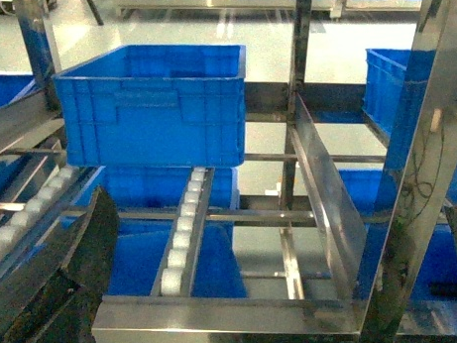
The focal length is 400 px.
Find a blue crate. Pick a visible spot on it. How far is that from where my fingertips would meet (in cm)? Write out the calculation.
Where the fingertips would meet: at (284, 211), depth ≈ 10.0 cm
Blue crate: at (145, 106), depth ≈ 66.6 cm
Ahead = object depth − fingertip depth = 66.6 − 10.0 = 56.6 cm
Right of the fingertips ≈ -18.3 cm
Down from the fingertips ≈ -4.6 cm
Total distance = √(ahead² + right² + down²) = √(56.6² + (-18.3)² + (-4.6)²) = 59.7 cm
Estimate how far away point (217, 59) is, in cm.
107.3
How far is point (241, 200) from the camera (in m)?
1.371
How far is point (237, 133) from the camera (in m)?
0.698
